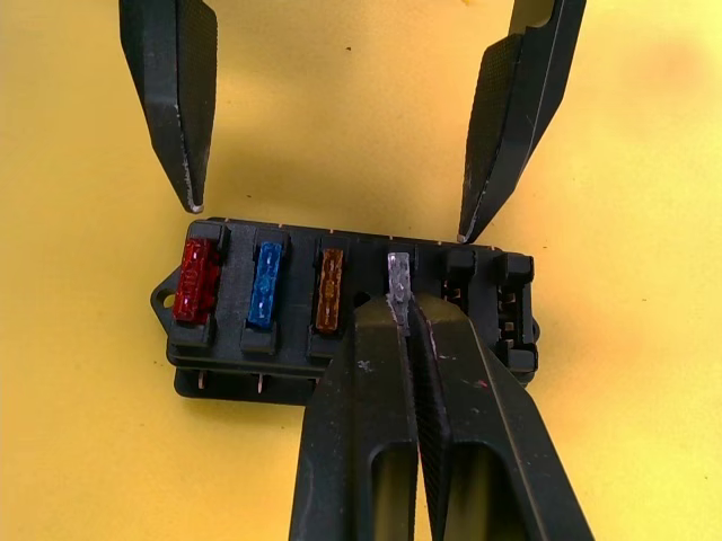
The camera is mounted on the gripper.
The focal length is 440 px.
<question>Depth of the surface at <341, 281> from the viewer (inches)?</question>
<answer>4.5 in</answer>
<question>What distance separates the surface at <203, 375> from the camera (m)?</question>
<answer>0.116 m</answer>
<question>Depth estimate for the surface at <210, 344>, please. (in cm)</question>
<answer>10.8 cm</answer>
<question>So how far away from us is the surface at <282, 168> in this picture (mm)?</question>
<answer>149 mm</answer>
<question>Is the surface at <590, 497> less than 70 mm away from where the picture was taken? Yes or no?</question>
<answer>no</answer>
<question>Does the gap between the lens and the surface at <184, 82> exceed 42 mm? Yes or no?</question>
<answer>yes</answer>
